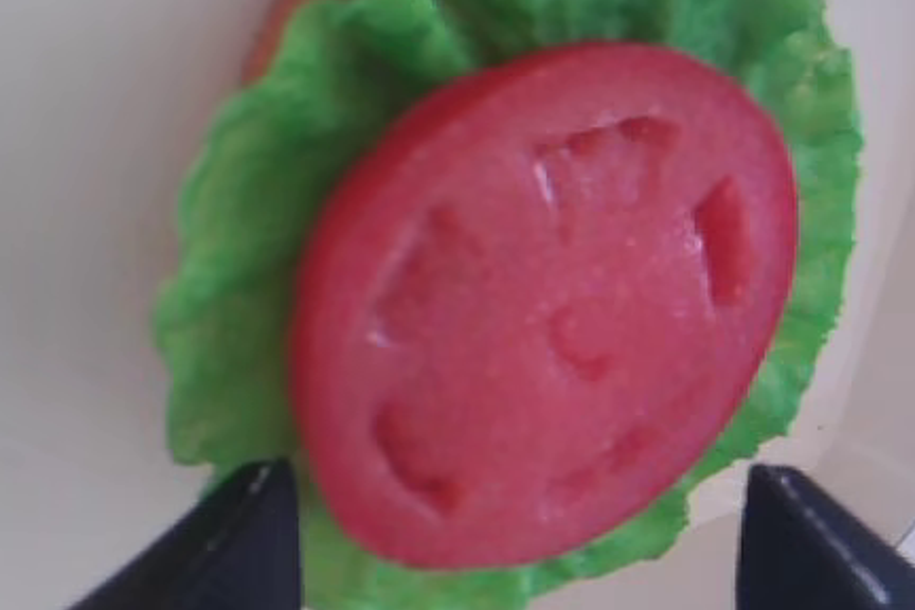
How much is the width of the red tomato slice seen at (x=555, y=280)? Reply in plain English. 7.7 cm
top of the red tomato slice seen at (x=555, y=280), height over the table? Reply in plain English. It reaches 3.4 cm.
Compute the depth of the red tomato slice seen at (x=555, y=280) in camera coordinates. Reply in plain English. 13.6 cm, roughly.
